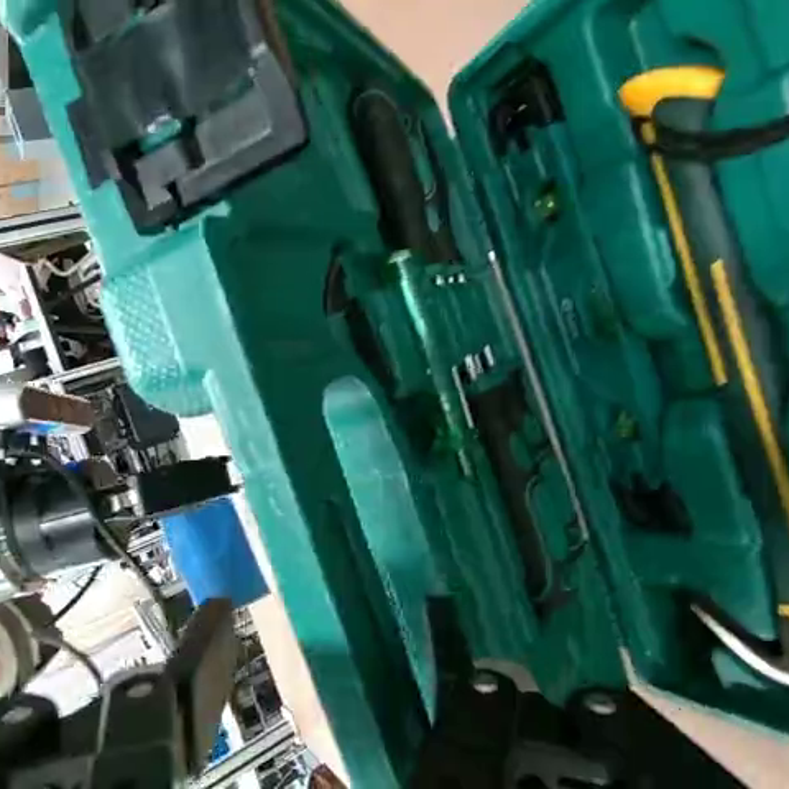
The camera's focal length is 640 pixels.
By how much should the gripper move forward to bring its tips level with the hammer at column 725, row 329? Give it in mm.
111 mm

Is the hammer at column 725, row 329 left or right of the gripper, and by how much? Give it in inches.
right: 6.1 in

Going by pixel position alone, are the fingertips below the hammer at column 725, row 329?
yes

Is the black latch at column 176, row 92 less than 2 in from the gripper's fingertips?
no

